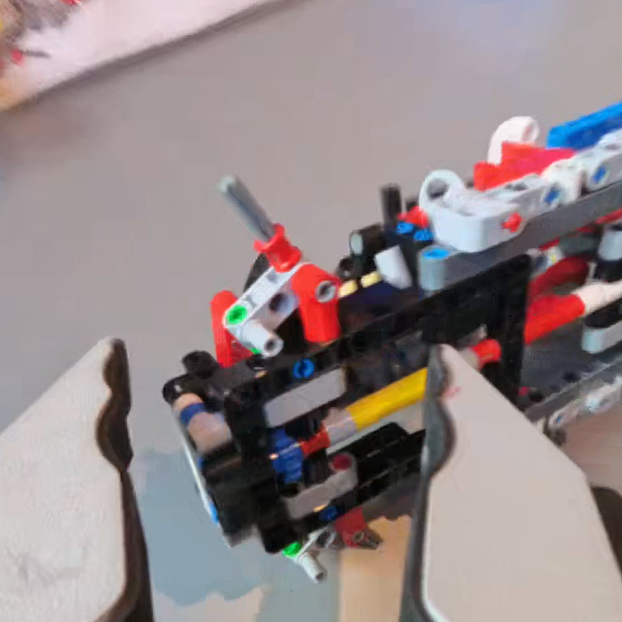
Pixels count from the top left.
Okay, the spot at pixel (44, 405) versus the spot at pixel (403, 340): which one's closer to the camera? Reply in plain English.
the spot at pixel (44, 405)
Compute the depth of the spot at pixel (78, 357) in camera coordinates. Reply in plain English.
Approximately 20.9 cm.
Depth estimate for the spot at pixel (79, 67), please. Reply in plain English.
27.9 cm.
